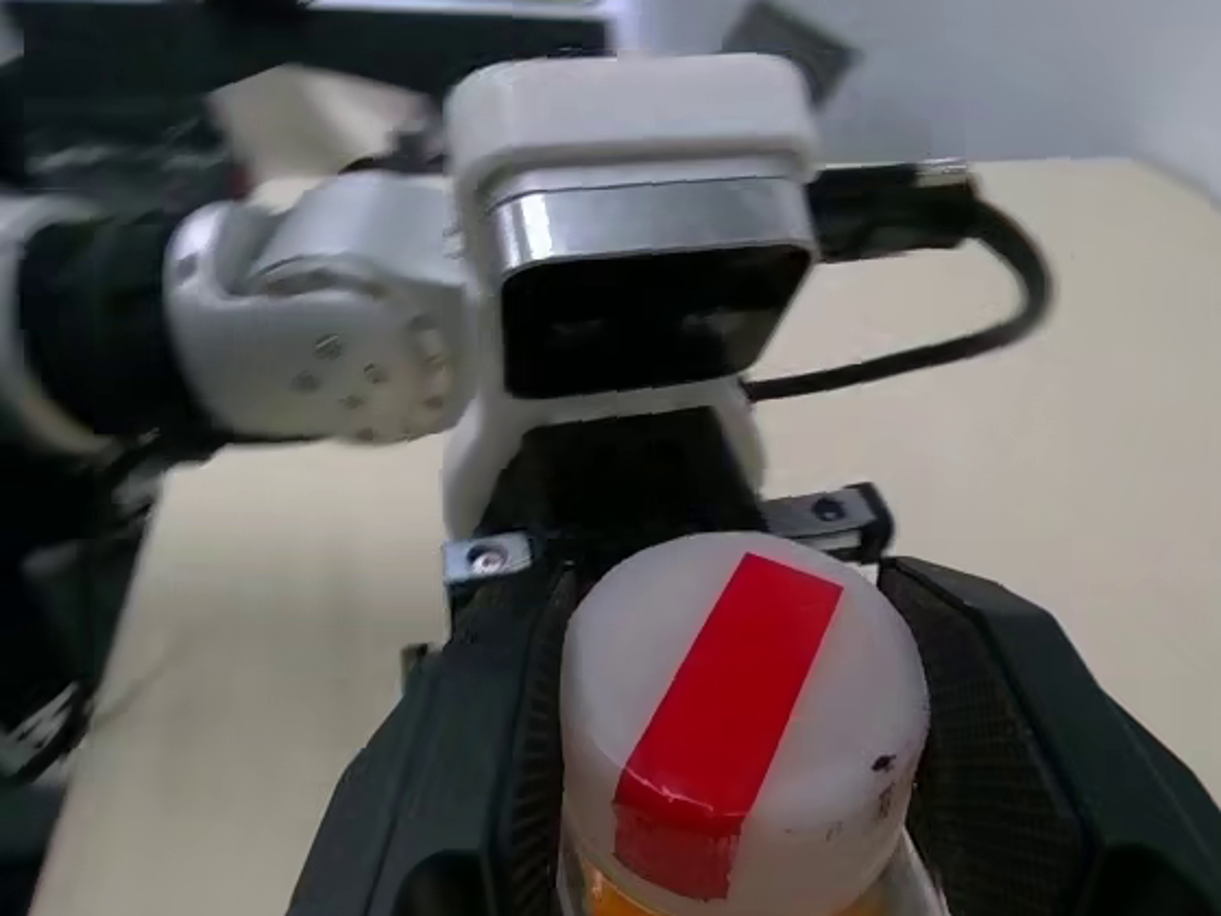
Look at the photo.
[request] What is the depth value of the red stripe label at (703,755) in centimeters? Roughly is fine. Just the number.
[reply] 8
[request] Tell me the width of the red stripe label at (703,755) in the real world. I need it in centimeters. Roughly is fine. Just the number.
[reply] 1
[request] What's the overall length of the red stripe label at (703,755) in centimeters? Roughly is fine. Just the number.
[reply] 3
